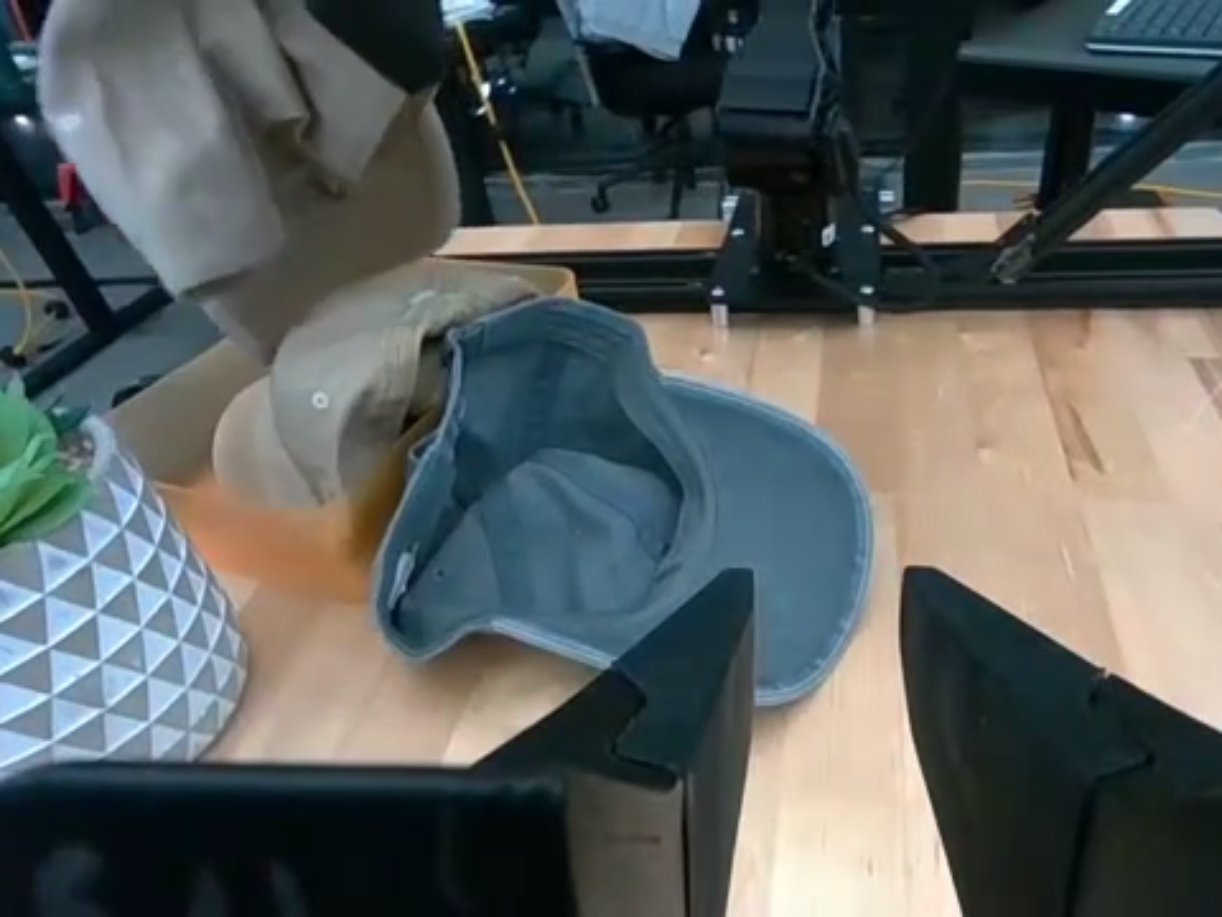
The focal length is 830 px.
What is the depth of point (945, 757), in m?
0.082
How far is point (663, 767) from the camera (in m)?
0.057
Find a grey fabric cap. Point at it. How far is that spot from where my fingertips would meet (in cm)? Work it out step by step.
Where the fingertips would meet: at (812, 610), depth ≈ 11.0 cm
Grey fabric cap: at (612, 482), depth ≈ 43.2 cm
Forward = object depth - fingertip depth = 43.2 - 11.0 = 32.2 cm
Right of the fingertips ≈ -7.5 cm
Down from the fingertips ≈ -1.1 cm
Straight-line distance = sqrt(forward^2 + right^2 + down^2) = sqrt(32.2^2 + (-7.5)^2 + (-1.1)^2) = 33.1 cm
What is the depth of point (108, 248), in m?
3.248
